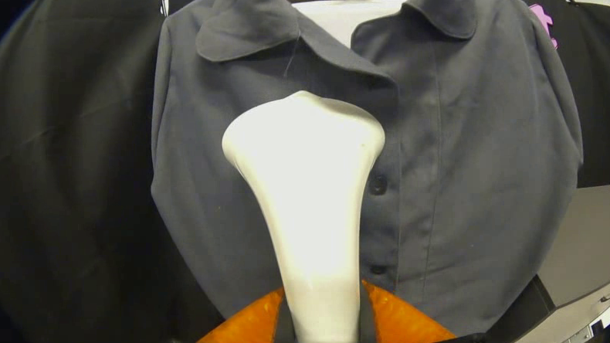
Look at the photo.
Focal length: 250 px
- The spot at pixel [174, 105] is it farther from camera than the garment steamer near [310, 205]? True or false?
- True.
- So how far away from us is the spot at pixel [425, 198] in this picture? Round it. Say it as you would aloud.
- Nineteen centimetres.
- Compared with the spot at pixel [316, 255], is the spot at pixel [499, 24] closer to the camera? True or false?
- False.
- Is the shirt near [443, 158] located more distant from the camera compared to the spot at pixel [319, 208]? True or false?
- True.
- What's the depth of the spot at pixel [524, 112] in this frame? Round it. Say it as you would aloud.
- Sixteen centimetres.
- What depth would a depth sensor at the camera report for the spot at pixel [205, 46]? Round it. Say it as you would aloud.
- Sixteen centimetres.
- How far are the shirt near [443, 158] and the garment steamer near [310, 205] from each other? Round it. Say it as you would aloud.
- Thirteen centimetres.
